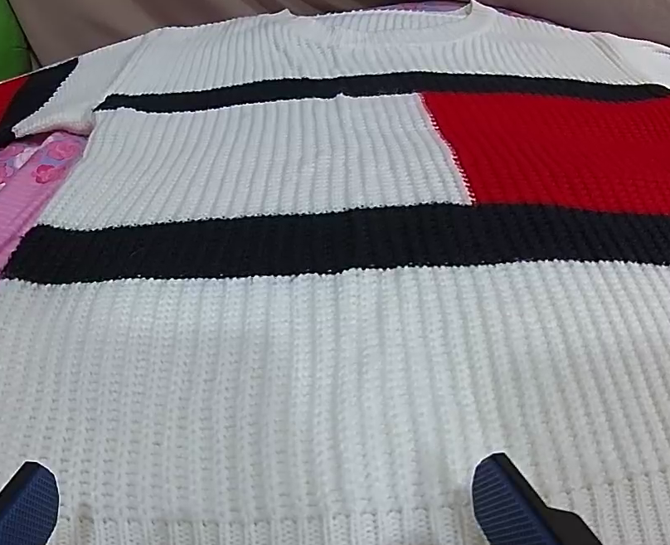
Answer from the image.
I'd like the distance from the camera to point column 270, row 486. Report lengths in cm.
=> 12.9 cm
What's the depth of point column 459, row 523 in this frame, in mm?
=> 122 mm
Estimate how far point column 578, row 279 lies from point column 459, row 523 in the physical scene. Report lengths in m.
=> 0.113 m
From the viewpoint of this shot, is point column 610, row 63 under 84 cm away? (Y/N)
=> Y
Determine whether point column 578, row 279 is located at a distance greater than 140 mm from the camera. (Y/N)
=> Y
